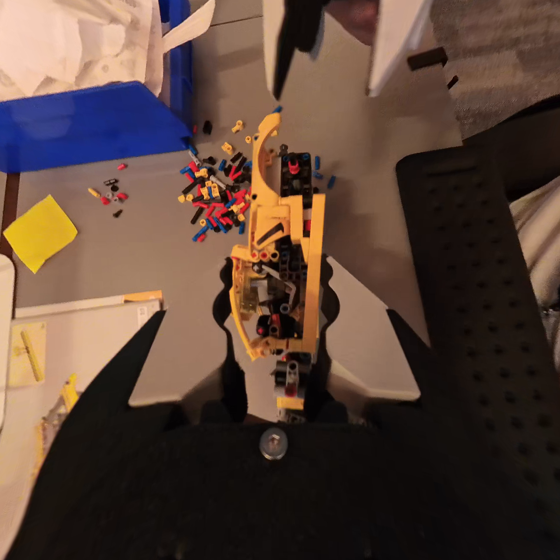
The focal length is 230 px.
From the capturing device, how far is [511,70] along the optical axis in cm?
103.4

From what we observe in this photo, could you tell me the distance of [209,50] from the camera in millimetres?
332

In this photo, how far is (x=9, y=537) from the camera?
0.23 meters

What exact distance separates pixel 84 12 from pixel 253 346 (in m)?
0.35

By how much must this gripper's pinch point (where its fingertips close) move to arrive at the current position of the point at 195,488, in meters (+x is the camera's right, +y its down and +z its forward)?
(-0.016, 0.053, -0.109)

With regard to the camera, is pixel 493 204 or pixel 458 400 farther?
pixel 493 204

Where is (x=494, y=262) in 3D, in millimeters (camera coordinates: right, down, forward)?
(215, -17, 236)

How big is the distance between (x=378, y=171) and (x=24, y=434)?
19.96 inches

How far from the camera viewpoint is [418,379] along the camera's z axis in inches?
2.63

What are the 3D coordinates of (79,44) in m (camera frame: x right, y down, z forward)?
(-0.200, -0.235, 0.234)

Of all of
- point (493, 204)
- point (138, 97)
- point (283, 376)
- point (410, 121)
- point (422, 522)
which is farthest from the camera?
point (410, 121)

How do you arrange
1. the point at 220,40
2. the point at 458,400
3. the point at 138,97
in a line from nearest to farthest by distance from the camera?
1. the point at 458,400
2. the point at 138,97
3. the point at 220,40

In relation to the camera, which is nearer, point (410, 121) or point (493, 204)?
point (493, 204)

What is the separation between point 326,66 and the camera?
1.022 feet

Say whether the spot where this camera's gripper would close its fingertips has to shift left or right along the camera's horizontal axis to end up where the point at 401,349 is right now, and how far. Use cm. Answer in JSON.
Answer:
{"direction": "right", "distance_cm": 3.9}

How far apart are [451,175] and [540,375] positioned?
8.36 inches

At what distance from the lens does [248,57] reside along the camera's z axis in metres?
0.33

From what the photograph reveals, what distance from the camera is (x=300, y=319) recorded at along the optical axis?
6.08 inches

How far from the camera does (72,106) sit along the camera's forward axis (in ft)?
0.74

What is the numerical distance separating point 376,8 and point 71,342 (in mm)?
417

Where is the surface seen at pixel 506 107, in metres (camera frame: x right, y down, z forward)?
(0.974, -0.743, 1.012)

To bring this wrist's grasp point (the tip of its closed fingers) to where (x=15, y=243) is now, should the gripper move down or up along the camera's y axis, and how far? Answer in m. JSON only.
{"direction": "up", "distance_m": 0.033}

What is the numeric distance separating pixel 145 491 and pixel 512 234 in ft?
1.10

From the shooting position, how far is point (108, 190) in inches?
12.27

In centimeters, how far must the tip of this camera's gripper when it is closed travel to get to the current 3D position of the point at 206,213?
17.7

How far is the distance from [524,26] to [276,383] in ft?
6.13
